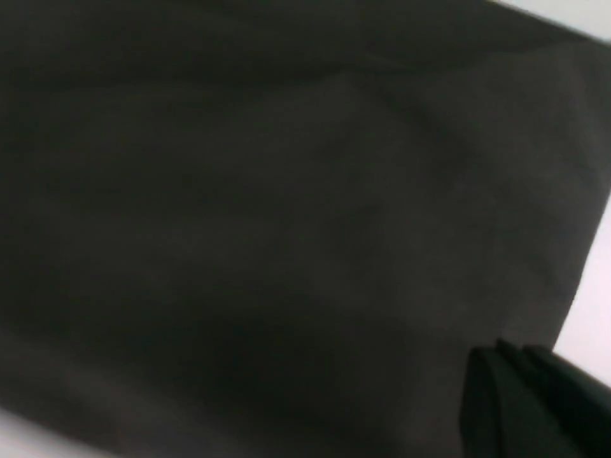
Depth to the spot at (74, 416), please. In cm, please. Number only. 26.9
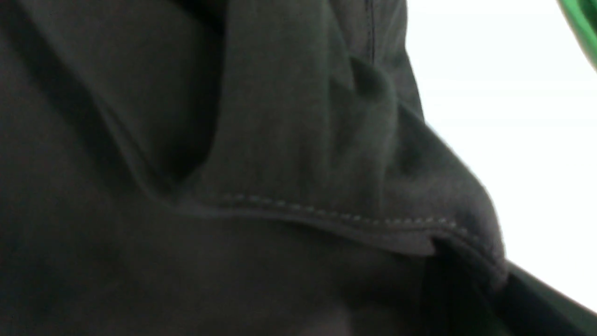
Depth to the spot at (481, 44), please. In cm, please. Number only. 25.1
